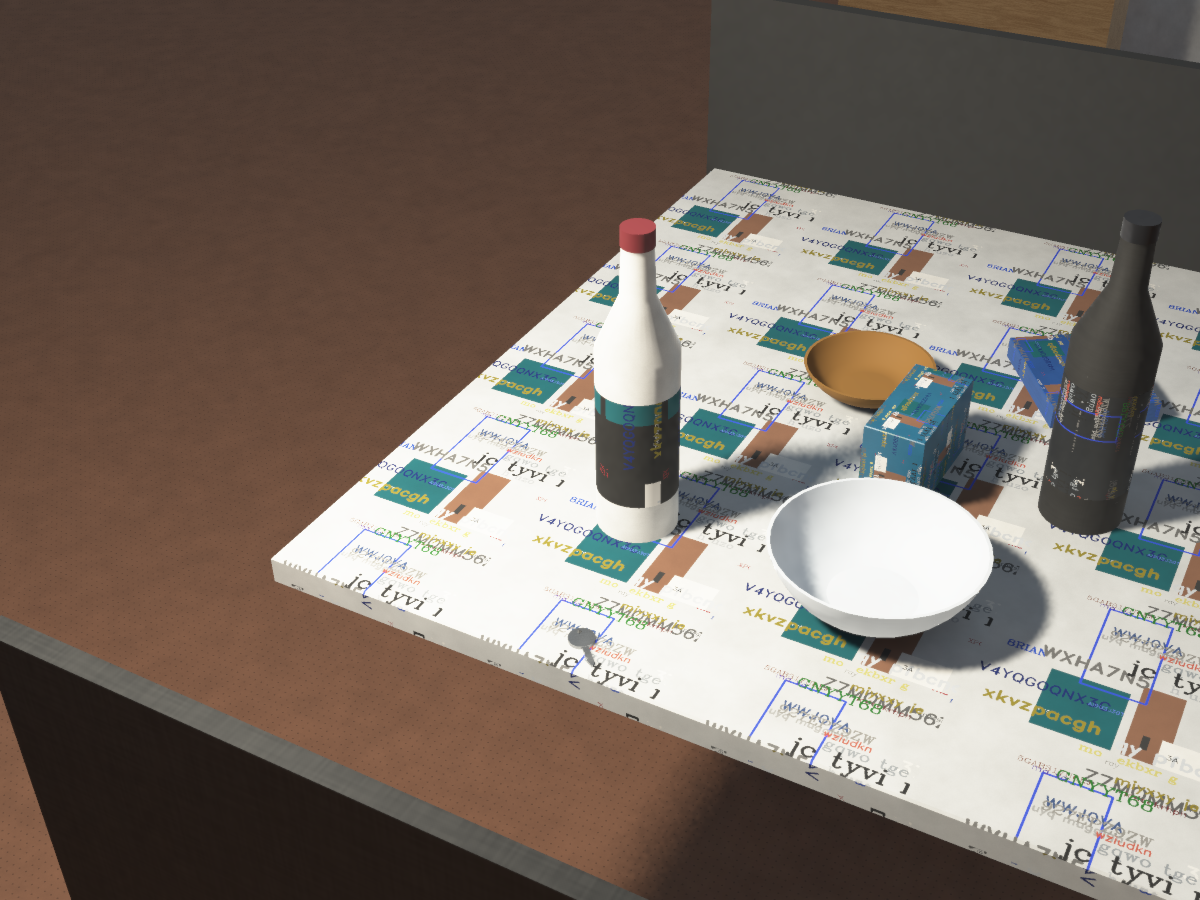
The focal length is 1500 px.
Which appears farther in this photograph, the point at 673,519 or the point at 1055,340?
the point at 1055,340

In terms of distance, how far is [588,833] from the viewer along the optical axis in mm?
2233

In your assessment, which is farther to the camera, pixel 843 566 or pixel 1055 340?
pixel 1055 340

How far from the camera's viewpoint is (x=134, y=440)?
10.137ft

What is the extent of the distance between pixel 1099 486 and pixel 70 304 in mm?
2828

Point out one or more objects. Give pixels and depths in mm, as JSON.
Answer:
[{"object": "bowl", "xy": [878, 555], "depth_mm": 1334}, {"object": "bottle", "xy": [637, 400], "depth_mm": 1274}]

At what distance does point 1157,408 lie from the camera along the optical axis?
150.2 centimetres

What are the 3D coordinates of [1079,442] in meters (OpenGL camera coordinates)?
(0.422, 0.007, -1.316)

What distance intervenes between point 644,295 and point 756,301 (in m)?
0.503

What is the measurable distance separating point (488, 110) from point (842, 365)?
3092mm

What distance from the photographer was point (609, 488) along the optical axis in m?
1.341

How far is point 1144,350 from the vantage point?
1.257 m

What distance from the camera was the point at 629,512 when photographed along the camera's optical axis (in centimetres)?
134.5

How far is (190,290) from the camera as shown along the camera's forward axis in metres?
3.605

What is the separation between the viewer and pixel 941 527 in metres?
1.315

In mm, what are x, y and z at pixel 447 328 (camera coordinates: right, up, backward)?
(-351, 280, -3442)

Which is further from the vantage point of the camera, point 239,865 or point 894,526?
point 894,526

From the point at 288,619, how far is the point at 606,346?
152.4 centimetres
